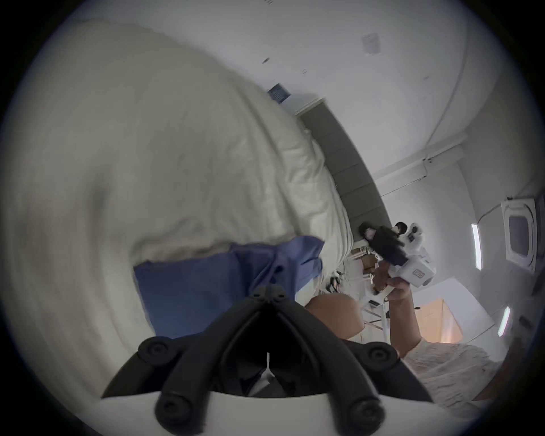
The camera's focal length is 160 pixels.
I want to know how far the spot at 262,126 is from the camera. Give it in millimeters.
546 millimeters
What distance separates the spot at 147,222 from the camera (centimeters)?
16.1 centimeters
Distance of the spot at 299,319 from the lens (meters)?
0.068 meters
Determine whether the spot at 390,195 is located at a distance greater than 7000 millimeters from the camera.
no
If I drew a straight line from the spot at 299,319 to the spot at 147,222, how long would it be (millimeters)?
197 millimeters
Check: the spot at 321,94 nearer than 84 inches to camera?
yes
